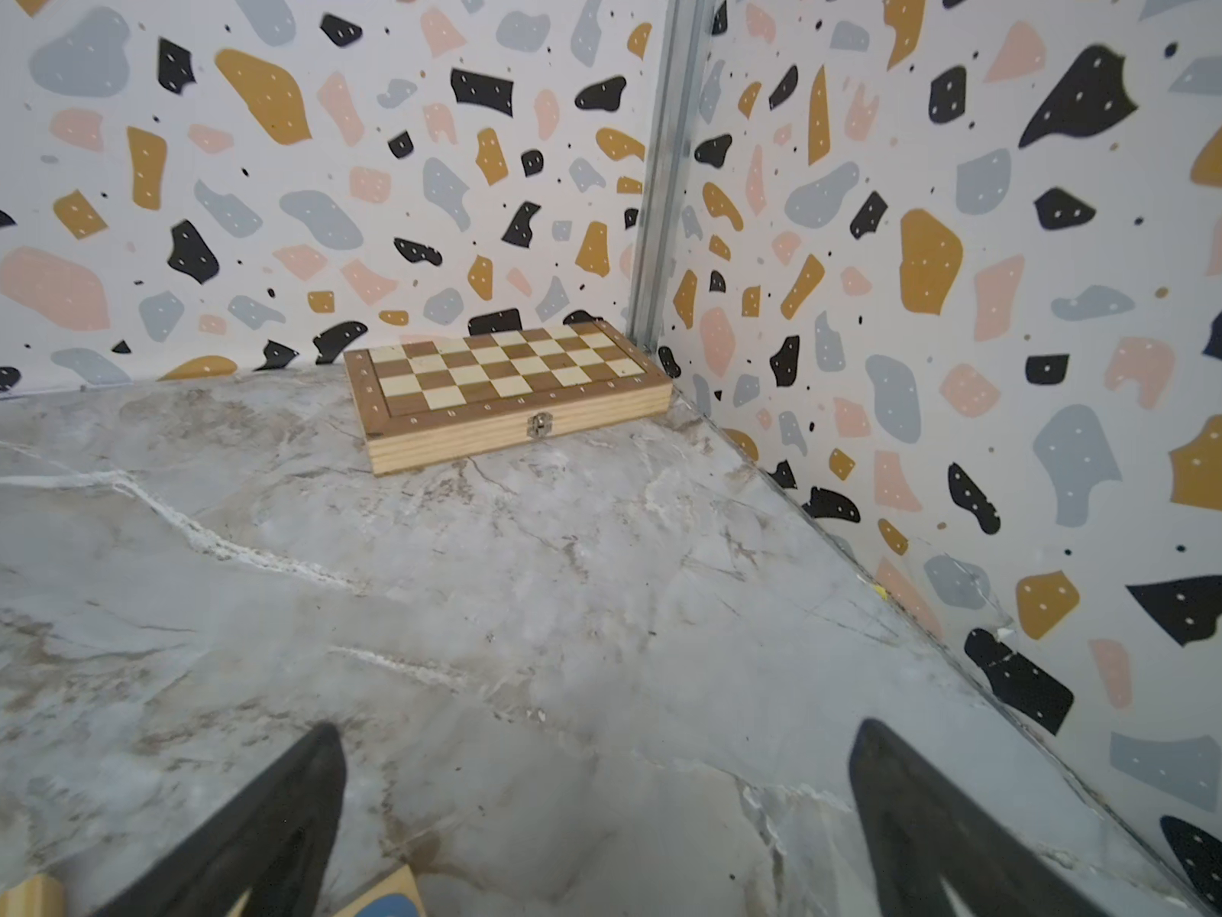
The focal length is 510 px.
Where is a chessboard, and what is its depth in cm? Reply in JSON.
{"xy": [450, 396], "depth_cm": 37.2}
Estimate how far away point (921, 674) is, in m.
0.269
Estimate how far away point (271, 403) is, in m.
0.395
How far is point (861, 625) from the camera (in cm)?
28.9
